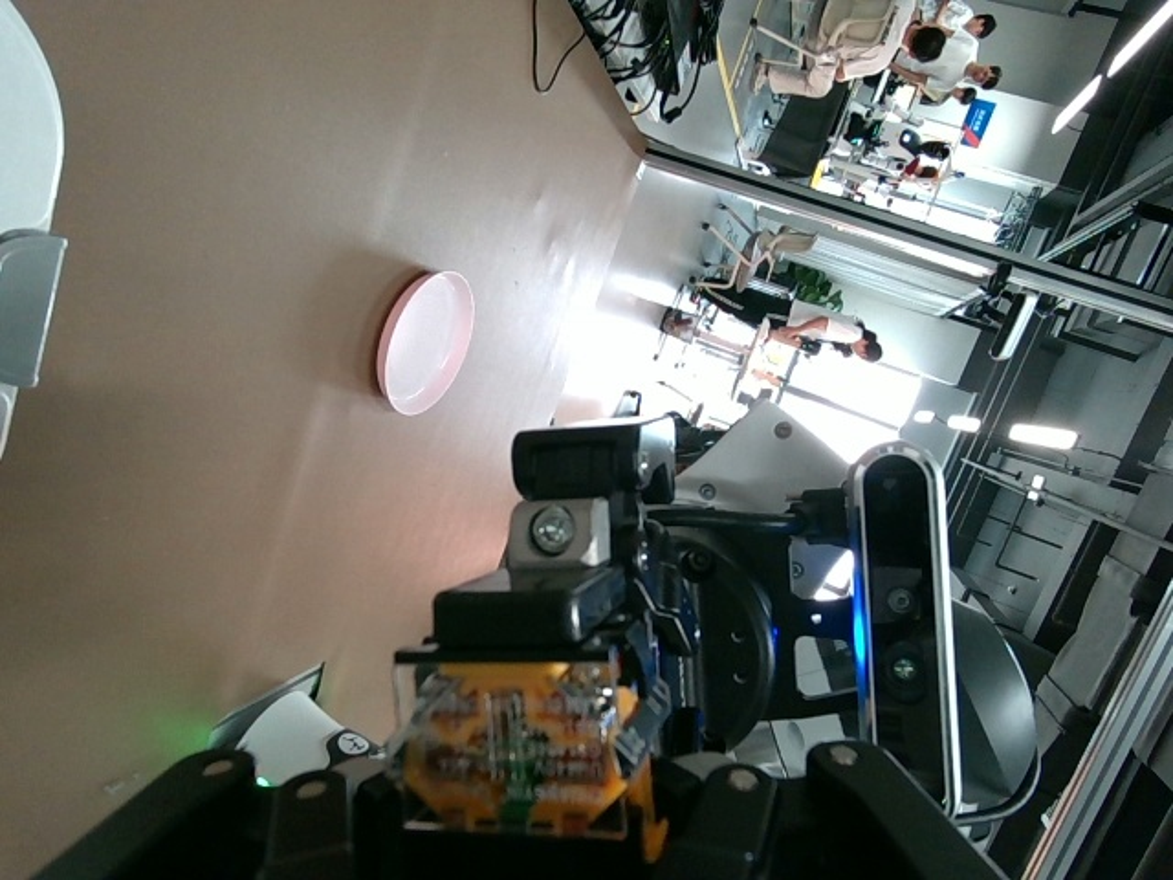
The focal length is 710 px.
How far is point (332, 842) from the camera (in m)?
0.091
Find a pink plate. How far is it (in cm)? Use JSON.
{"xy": [429, 325], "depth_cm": 87.0}
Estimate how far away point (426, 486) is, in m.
1.052
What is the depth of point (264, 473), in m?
0.696
